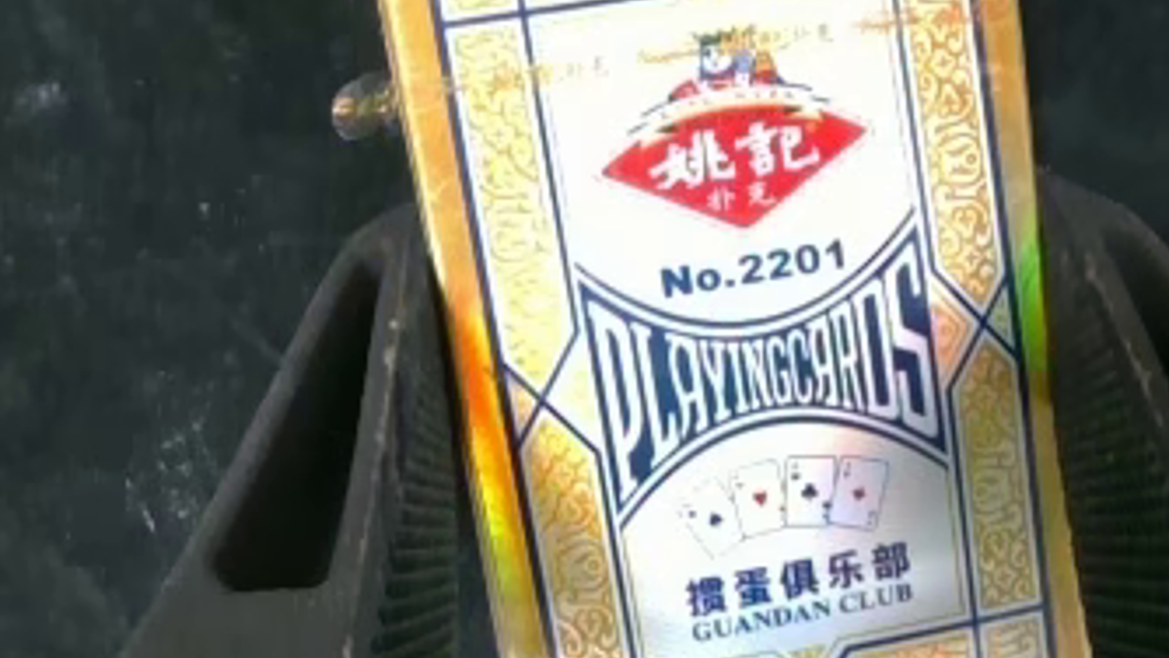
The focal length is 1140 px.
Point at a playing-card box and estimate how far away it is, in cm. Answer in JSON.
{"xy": [708, 40], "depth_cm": 10.9}
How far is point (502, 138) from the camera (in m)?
0.109
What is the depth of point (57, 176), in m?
0.117
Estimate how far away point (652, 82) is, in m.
0.109
